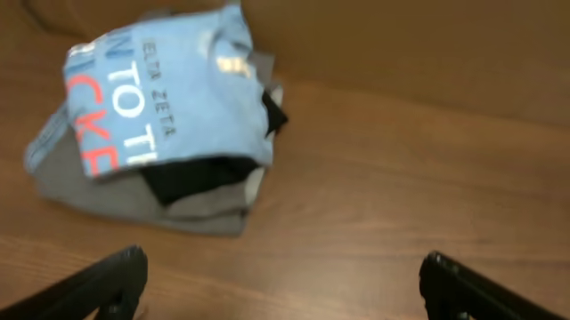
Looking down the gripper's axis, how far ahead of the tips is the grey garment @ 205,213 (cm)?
21.4cm
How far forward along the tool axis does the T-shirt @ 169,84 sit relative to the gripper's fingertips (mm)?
276mm
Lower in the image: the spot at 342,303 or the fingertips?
the spot at 342,303
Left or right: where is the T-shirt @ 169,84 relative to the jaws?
left
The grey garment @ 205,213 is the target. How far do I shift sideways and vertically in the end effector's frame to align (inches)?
3.9in left; 5.4in down
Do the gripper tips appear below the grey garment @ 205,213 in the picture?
yes
